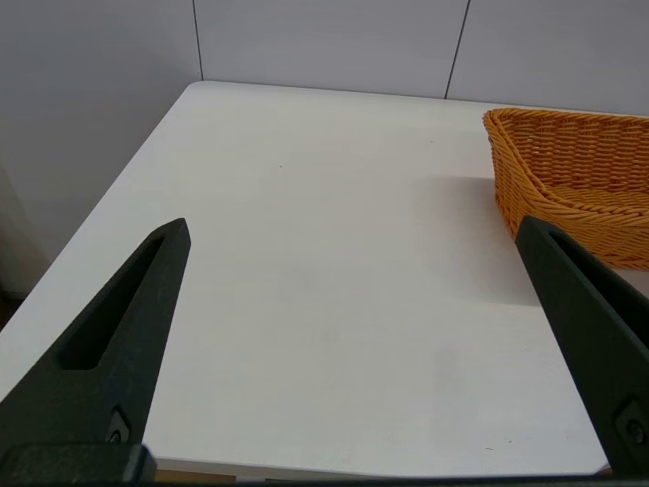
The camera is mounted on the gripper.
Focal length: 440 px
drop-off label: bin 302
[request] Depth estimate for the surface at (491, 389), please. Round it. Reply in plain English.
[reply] Approximately 13 inches.
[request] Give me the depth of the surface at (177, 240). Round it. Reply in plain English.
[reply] Depth: 4 inches.
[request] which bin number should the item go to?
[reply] it should go to bin 302.
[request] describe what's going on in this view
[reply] a gripper with two dark jaws is held over a mostly bare white table. a wicker basket sits at the right edge, partly cut off by the frame. behind the table there are plain grey panels.
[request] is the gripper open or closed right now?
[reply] it's open
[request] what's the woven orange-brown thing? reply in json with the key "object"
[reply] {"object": "basket"}
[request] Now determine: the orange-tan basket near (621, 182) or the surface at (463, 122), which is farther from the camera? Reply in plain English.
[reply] The surface at (463, 122) sits farther back.
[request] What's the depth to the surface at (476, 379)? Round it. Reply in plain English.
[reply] 13 inches.
